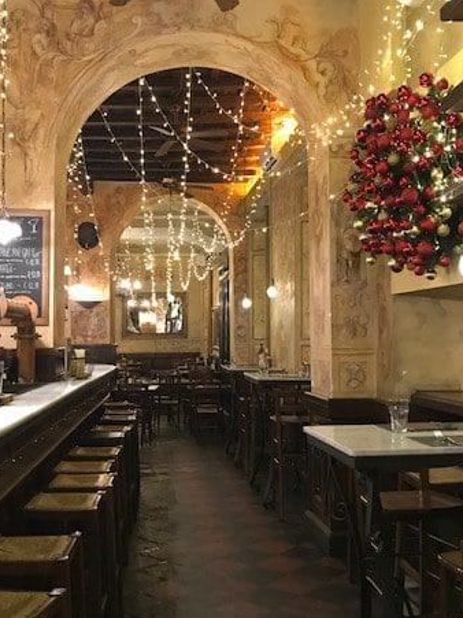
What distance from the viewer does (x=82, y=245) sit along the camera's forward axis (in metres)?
12.9

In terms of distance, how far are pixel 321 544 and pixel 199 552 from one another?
0.85 meters

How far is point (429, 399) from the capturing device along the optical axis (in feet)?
15.4

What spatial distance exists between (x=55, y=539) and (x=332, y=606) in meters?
1.98

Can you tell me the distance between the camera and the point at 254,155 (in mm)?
11149

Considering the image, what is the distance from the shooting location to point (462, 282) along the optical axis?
409 cm

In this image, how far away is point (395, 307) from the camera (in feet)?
17.3

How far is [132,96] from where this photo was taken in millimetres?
8171

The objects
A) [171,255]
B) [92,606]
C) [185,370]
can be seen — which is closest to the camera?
[92,606]

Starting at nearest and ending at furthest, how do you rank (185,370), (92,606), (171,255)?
1. (92,606)
2. (185,370)
3. (171,255)

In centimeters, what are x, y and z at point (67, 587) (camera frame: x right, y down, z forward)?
(-51, 86, 225)

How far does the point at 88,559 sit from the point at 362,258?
3307 millimetres

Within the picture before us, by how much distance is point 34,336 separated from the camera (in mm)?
5309

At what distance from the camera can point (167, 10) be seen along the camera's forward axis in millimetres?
5687

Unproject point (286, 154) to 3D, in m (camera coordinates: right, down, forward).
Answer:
(0.72, -2.01, 9.49)

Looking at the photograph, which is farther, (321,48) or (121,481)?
(321,48)

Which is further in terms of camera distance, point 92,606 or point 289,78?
point 289,78

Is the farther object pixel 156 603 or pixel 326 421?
pixel 326 421

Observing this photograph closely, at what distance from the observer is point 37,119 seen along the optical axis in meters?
5.62

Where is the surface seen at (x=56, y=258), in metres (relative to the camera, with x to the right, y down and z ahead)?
(-1.43, -0.42, 5.90)

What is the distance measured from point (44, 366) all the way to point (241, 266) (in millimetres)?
8654

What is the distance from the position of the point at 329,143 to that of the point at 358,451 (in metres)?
3.46

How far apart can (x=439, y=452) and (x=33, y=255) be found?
388 cm
